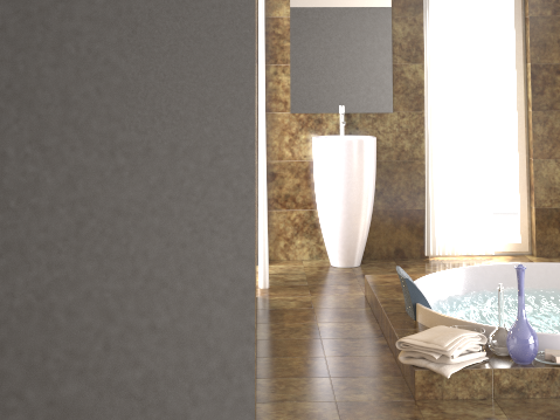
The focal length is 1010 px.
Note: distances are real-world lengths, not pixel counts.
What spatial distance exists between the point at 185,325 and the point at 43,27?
3.94ft

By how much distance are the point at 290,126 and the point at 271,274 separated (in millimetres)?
1104

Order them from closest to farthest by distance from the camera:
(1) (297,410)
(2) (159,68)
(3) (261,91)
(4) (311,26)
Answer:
1. (2) (159,68)
2. (1) (297,410)
3. (3) (261,91)
4. (4) (311,26)

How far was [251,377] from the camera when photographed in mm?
3905

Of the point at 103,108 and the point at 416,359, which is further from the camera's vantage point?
the point at 416,359

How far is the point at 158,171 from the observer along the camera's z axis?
380 centimetres

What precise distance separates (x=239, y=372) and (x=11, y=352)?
820 millimetres

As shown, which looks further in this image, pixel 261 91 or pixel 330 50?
pixel 330 50

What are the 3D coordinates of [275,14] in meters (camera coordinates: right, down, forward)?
(-0.04, -1.44, 7.49)

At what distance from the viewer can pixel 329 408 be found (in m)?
4.47

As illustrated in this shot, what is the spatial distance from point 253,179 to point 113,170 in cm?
51

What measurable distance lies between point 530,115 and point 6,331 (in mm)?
4906

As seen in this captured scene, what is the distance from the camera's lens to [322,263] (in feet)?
24.9

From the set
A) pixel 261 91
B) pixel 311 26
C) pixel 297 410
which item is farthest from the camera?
pixel 311 26

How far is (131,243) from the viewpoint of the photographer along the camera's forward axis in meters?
3.83

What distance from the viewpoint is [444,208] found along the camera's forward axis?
25.3ft

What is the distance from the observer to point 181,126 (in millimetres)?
3782

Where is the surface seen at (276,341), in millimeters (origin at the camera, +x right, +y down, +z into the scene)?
(-16, 645, 5521)

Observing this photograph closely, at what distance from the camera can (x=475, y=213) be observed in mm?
7693

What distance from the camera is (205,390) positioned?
391cm

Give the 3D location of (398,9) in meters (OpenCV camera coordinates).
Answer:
(0.89, -1.48, 7.51)

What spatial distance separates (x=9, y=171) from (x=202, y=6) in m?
0.92

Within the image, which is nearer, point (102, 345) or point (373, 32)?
point (102, 345)
